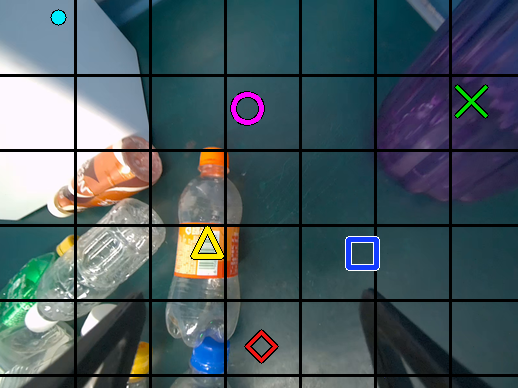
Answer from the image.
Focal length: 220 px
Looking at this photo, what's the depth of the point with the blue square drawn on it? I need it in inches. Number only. 8.1
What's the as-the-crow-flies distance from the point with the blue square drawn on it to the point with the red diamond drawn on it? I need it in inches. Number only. 4.8
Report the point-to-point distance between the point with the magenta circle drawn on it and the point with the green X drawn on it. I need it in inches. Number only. 8.1
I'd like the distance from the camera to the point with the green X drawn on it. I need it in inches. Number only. 4.2
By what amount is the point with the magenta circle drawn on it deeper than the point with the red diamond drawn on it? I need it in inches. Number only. 2.3
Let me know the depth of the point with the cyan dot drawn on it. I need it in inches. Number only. 7.6
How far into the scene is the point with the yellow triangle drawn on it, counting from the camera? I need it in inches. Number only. 7.2
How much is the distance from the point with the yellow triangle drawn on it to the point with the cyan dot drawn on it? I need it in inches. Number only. 10.0
